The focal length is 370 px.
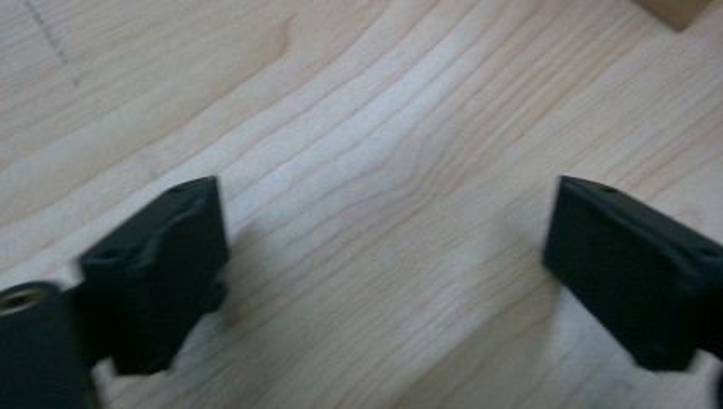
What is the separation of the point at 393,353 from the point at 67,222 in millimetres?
94

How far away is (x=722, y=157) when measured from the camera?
0.111m

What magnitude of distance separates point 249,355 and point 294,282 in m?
0.020

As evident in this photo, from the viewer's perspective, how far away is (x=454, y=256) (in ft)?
0.323

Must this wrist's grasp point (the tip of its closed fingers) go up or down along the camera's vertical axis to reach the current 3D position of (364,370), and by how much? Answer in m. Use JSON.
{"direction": "down", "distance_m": 0.037}

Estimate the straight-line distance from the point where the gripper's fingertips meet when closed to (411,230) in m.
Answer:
0.012

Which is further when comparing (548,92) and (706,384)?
(548,92)

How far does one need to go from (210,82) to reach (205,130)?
0.018 metres

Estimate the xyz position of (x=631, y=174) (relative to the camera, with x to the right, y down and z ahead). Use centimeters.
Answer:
(8.0, -0.9, 10.9)

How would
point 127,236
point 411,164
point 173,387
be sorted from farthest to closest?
point 411,164
point 173,387
point 127,236

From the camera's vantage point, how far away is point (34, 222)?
0.329ft

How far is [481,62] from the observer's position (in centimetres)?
12.4

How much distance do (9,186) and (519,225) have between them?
14.4 centimetres

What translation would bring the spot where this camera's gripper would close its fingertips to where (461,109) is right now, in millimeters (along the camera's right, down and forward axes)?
(22, -32, 5)

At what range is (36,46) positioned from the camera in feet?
0.409

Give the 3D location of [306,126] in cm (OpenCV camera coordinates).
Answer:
(-1.7, -2.4, 11.3)

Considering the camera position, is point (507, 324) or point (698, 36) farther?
point (698, 36)

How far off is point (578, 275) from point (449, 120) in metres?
0.058

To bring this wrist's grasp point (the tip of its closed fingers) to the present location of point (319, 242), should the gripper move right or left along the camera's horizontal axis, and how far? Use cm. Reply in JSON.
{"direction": "left", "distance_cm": 2.1}

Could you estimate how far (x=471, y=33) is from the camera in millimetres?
129

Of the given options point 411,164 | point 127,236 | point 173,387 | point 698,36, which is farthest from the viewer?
point 698,36

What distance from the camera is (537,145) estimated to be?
112mm

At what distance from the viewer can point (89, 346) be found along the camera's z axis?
5.9cm

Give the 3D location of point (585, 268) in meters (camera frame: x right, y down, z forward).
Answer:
(0.047, 0.013, 0.076)

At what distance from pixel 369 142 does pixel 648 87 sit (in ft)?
0.312

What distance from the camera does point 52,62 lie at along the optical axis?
0.122 m

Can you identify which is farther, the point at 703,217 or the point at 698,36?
the point at 698,36
